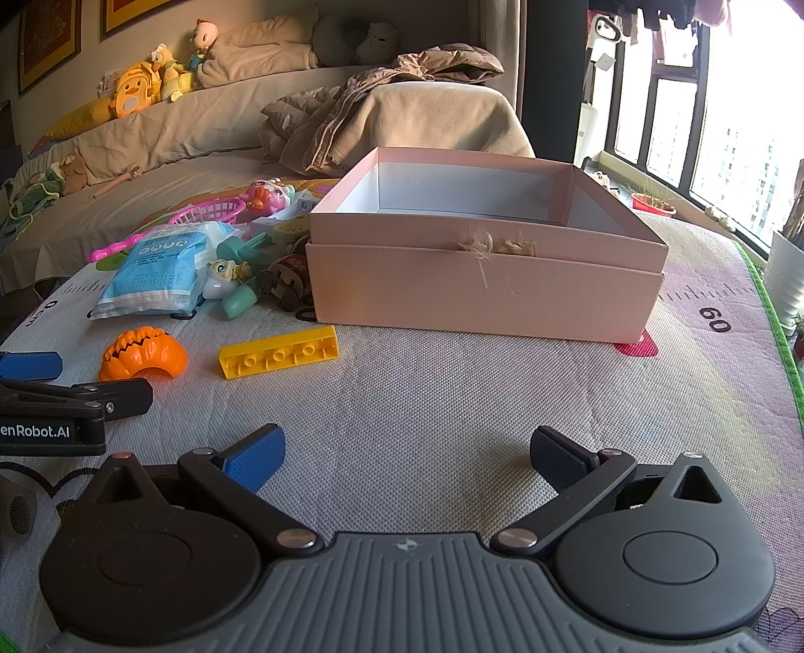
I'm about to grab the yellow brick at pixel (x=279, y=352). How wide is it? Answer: It measures about 0.017 m.
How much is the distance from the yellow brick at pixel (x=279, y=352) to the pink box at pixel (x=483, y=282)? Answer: Best guess: 0.109 m.
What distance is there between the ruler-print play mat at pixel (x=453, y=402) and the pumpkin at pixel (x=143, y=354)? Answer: My estimate is 0.160 m.
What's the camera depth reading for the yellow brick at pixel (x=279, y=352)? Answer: 0.182 m, roughly.
